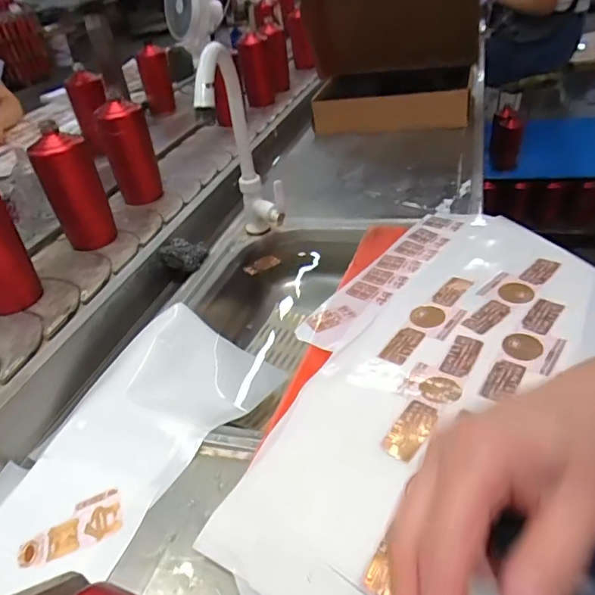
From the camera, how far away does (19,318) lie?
65.6cm

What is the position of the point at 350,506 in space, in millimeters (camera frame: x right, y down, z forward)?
(41, 161, 380)

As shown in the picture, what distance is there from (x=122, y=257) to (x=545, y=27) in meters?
2.50

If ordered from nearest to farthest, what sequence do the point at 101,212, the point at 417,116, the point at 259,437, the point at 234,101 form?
the point at 259,437, the point at 234,101, the point at 101,212, the point at 417,116

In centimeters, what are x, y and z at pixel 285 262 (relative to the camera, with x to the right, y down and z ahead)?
(-2.0, -5.7, 79.3)

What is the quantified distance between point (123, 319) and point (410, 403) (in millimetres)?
418

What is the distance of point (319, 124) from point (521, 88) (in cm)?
177.1

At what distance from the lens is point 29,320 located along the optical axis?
650 millimetres

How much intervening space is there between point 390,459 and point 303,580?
0.379 feet

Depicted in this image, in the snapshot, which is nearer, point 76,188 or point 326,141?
point 76,188

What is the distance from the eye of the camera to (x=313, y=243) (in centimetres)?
83.2

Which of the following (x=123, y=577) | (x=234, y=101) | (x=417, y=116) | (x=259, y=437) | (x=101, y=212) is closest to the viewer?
(x=123, y=577)

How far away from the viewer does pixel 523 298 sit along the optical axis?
570 millimetres

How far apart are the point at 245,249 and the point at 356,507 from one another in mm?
497

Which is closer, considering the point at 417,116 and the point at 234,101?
the point at 234,101

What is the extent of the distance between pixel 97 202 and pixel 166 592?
0.59m

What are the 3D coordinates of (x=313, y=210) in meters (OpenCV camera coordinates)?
(0.027, -0.147, 0.827)

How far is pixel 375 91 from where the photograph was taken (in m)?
1.37

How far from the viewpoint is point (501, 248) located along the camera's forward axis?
2.199 feet

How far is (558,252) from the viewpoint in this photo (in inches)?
25.38

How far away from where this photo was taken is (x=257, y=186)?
2.559 feet

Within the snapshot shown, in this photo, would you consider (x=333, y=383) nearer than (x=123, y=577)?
No

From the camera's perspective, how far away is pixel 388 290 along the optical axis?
62.1cm
